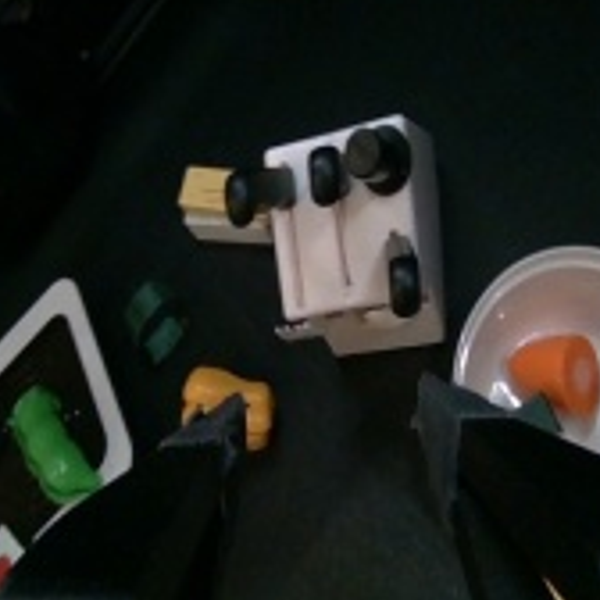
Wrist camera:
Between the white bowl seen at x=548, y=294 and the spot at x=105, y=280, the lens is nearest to the white bowl seen at x=548, y=294.
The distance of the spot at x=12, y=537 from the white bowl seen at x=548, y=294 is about 397 mm.
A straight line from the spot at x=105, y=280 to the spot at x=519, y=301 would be 332 mm long.
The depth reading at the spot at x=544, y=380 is 296 mm.
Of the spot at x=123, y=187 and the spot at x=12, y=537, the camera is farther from the spot at x=123, y=187.
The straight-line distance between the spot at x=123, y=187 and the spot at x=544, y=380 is 369 mm.
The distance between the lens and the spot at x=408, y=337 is 340 mm.
